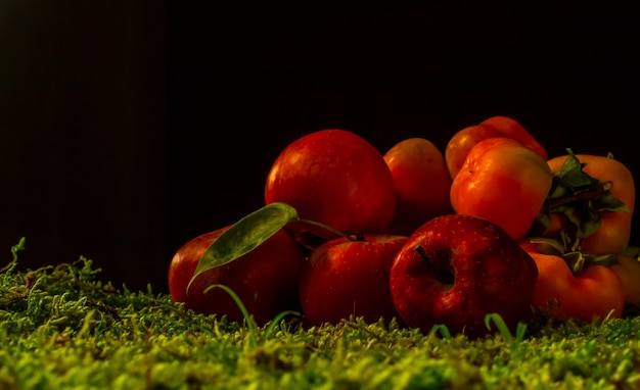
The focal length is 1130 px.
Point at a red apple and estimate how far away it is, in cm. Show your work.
Position in the image: (461, 276)
Endpoints: (390, 276), (537, 276)
Size in the image = 537 - 390 = 147 px
Physical size ≈ 7.9 cm
Distance from the camera = focal length × physical size / size in the image = 1130 × 7.9 / 147 = 60.7 cm
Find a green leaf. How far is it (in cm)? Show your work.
Position in the image: (245, 236)
Endpoints: (187, 287), (291, 206)
Size in the image = √((291 - 187)² + (287 - 206)²) = 132 px
Physical size ≈ 7.7 cm
Distance from the camera = focal length × physical size / size in the image = 1130 × 7.7 / 132 = 65.9 cm
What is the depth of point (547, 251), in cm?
68.8
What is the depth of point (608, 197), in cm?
72.8
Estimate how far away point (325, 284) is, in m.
0.650
